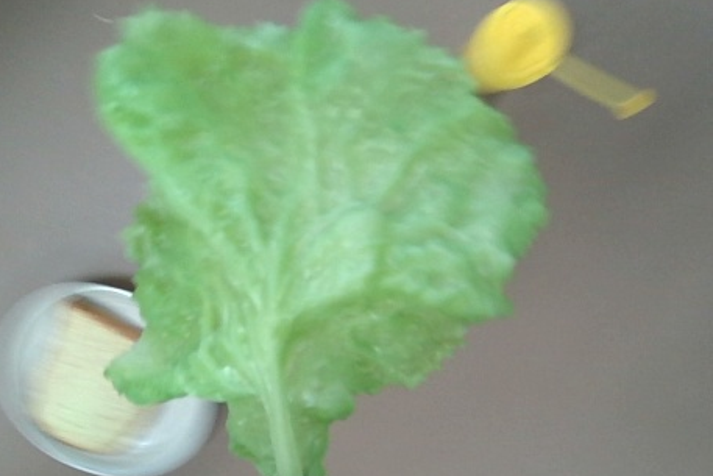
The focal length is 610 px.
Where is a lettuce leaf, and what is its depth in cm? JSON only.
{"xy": [340, 213], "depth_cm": 14.2}
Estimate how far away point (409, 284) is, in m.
0.145
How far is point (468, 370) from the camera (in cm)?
56.2
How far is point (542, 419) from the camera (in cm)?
57.1
